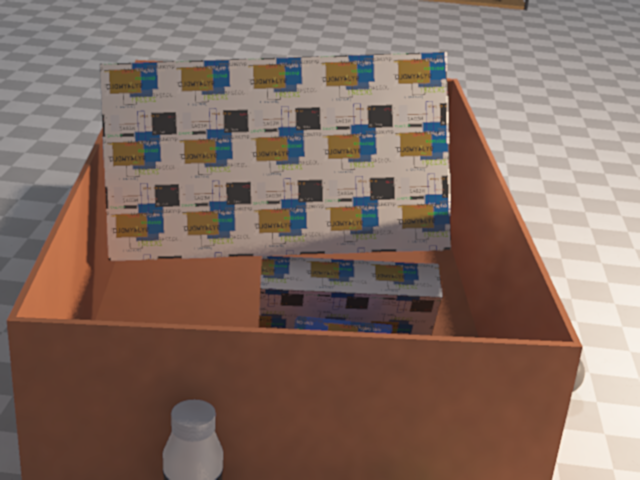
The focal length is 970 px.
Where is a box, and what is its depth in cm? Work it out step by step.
Pixel: (350, 292)
Edge pixels: (260, 291), (440, 299)
Apparent size = √((440 - 260)² + (299 - 291)²) = 180 px
Physical size ≈ 16.6 cm
Distance from the camera = focal length × physical size / apparent size = 970 × 16.6 / 180 = 89.5 cm
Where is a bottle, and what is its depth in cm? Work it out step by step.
Pixel: (193, 444)
Edge pixels: (168, 440), (218, 440)
Apparent size = 218 - 168 = 50 px
Physical size ≈ 3.5 cm
Distance from the camera = focal length × physical size / apparent size = 970 × 3.5 / 50 = 67.9 cm
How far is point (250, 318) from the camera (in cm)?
99.5
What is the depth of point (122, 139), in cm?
89.6
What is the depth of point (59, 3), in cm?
205.2
